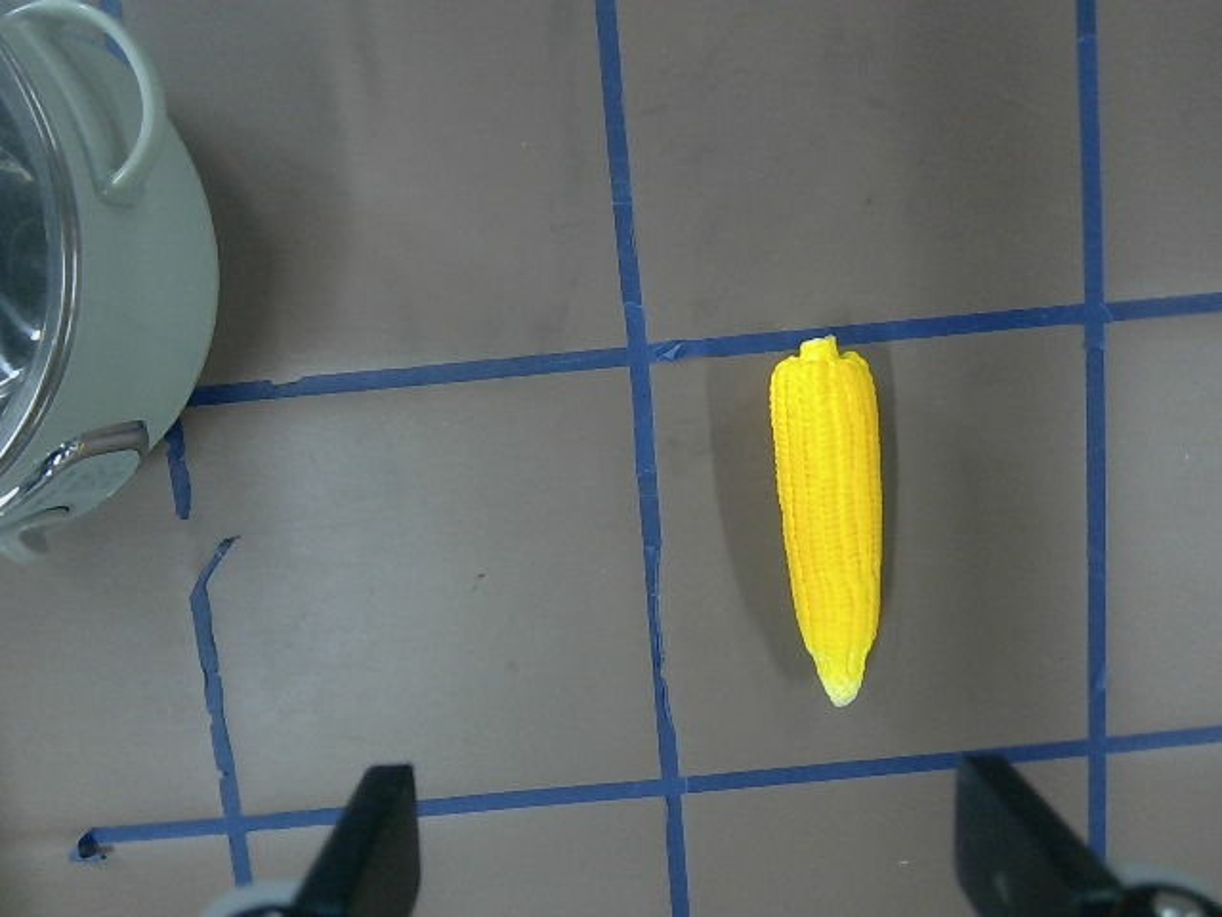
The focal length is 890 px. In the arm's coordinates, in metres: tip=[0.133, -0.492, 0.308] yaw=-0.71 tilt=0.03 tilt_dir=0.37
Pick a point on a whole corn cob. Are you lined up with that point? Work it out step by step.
Whole corn cob: pixel (827, 518)
Spot straight below the gripper: (634, 525)
Offset right in the image ≈ 0.092 m
Offset up in the image ≈ 0.008 m
Image right, in the arm's axes = (cos(yaw), sin(yaw)) = (cos(-0.71), sin(-0.71)) = (0.758, -0.652)
Image up, in the arm's axes = (-sin(yaw), cos(yaw)) = (0.652, 0.758)
Move = offset right * image right + offset up * image up = 0.092 * (0.758, -0.652) + 0.008 * (0.652, 0.758) = (0.075, -0.054) m
Target = tip + move = (0.133, -0.492) + (0.075, -0.054) = (0.208, -0.546) m
Distance to move = sqrt(0.075^2 + (-0.054)^2) = 0.092 m
Lined up (within 0.02 m)? 0.092 >= 0.02, so no
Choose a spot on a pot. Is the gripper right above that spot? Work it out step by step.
Pot: pixel (163, 287)
Spot straight below the gripper: (634, 525)
Offset right in the image ≈ -0.195 m
Offset up in the image ≈ 0.120 m
Image right, in the arm's axes = (cos(yaw), sin(yaw)) = (cos(-0.71), sin(-0.71)) = (0.758, -0.652)
Image up, in the arm's axes = (-sin(yaw), cos(yaw)) = (0.652, 0.758)
Move = offset right * image right + offset up * image up = -0.195 * (0.758, -0.652) + 0.120 * (0.652, 0.758) = (-0.070, 0.218) m
Target = tip + move = (0.133, -0.492) + (-0.070, 0.218) = (0.063, -0.274) m
Distance to move = sqrt((-0.070)^2 + 0.218^2) = 0.229 m
Lined up (within 0.02 m)? 0.229 >= 0.02, so no
